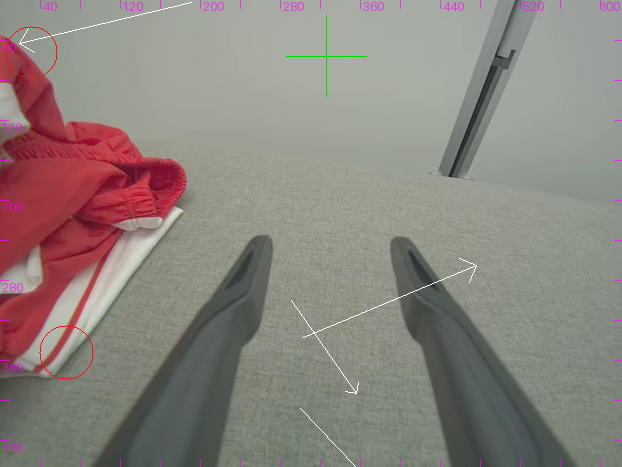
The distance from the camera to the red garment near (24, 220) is 18cm.
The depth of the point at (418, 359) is 19cm.
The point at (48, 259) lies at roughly 19cm from the camera.
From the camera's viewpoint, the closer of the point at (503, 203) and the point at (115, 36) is the point at (503, 203).
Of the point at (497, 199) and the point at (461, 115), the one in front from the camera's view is the point at (497, 199).
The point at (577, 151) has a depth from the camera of 64cm.
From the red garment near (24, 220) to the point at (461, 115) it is 69cm.
